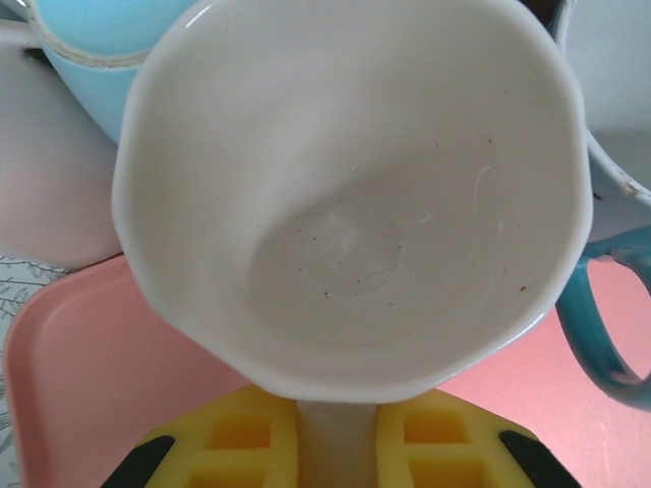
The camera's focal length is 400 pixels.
If the camera pans left, will the pink tray @ <98, 370> drift toward the middle of the frame?
Answer:
yes
If an object at the centre and the pink tray @ <98, 370> were listed from left to right, would the pink tray @ <98, 370> be listed before or after the centre object?
Answer:
before
